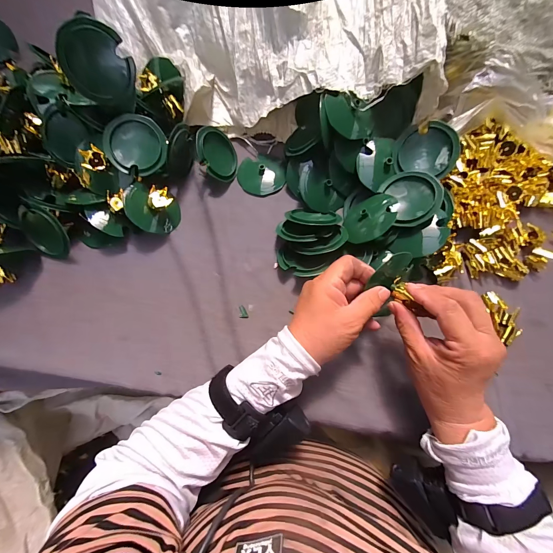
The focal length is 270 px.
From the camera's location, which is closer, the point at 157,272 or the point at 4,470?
the point at 157,272

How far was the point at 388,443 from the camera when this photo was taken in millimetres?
383

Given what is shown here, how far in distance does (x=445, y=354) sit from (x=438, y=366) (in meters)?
0.014

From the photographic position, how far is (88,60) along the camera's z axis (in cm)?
32.1

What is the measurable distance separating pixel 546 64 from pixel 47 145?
678 mm

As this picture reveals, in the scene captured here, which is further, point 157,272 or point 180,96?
point 180,96

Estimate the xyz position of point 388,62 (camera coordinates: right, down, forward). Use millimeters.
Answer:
(138, -263, 358)

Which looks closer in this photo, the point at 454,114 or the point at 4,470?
the point at 454,114

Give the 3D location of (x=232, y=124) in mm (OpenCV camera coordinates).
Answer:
(-73, -245, 462)

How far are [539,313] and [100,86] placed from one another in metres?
0.621

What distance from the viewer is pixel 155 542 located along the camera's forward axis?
17.2 cm

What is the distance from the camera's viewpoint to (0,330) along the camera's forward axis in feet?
1.190

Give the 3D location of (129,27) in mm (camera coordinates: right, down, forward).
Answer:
(-228, -382, 444)

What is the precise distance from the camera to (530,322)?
1.179 feet

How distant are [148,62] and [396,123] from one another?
1.304 feet

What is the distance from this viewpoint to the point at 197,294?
363 millimetres

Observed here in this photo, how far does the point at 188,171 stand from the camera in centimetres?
43.7

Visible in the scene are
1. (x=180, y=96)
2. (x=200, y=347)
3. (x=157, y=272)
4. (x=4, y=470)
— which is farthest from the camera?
(x=4, y=470)

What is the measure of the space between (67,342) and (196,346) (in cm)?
17.4

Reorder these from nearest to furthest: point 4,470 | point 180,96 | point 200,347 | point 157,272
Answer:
point 200,347 < point 157,272 < point 180,96 < point 4,470

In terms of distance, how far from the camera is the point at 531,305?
0.369 meters

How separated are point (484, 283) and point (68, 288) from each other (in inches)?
22.61

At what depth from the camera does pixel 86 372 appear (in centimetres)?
33.5
